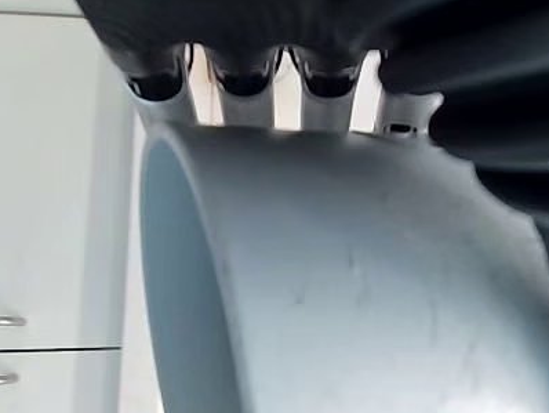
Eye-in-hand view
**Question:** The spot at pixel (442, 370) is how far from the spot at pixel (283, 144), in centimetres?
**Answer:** My estimate is 5.1cm.

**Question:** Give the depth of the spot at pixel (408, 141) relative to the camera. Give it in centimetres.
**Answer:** Roughly 9.6cm from the viewpoint.

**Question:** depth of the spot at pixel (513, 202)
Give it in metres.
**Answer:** The spot at pixel (513, 202) sits about 0.060m away.

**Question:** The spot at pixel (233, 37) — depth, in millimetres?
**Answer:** Maybe 84mm.

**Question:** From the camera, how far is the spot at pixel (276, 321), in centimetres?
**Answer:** It's 6.2cm away.

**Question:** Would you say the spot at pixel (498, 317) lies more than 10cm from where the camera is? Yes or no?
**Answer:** No.

